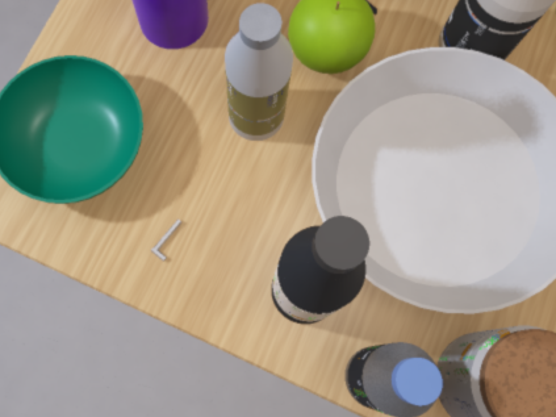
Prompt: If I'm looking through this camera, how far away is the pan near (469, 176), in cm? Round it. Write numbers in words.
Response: sixty-one centimetres

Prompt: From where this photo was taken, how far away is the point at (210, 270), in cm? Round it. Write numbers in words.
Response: fifty-eight centimetres

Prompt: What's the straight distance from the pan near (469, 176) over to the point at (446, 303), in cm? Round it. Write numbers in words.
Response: thirteen centimetres

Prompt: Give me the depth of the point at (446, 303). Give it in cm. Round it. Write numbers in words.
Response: fifty-five centimetres

